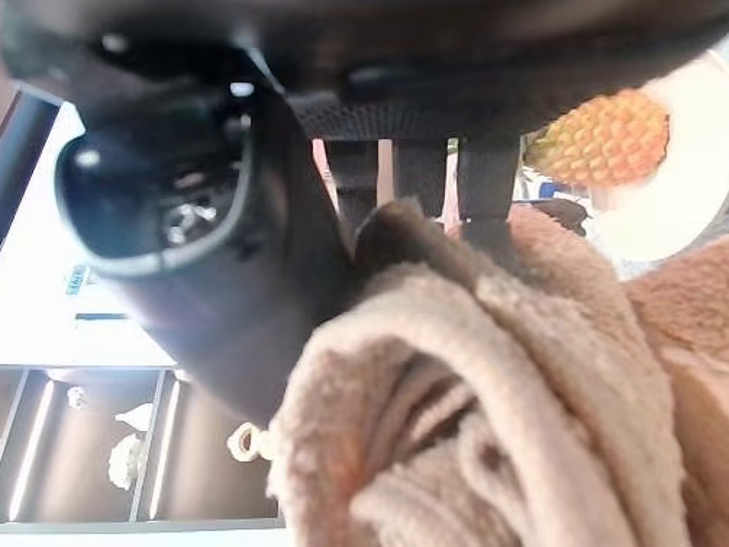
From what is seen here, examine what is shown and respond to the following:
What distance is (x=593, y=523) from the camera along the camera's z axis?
0.202 feet

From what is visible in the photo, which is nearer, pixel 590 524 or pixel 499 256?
pixel 590 524

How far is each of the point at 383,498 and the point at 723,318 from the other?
7.7 cm

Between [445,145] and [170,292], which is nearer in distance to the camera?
[170,292]

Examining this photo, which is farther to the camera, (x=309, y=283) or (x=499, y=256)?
(x=499, y=256)

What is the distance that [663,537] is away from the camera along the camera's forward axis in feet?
0.212

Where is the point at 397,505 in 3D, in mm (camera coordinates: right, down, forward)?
(5, 37, 72)

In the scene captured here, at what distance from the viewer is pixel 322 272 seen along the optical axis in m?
0.069

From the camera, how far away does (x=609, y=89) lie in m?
0.059

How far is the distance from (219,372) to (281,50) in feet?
0.157

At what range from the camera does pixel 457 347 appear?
0.067m

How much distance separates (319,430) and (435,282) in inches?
1.21

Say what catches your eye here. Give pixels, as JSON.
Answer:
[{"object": "small pineapple-like fruit", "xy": [596, 138]}, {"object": "cloth", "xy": [494, 434]}]

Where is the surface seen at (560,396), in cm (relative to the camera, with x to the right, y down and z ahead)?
(3.0, 1.8, 6.6)

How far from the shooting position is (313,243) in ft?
0.217

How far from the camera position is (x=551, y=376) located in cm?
6.7

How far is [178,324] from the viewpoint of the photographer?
0.204ft

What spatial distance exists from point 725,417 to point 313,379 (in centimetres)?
7.2
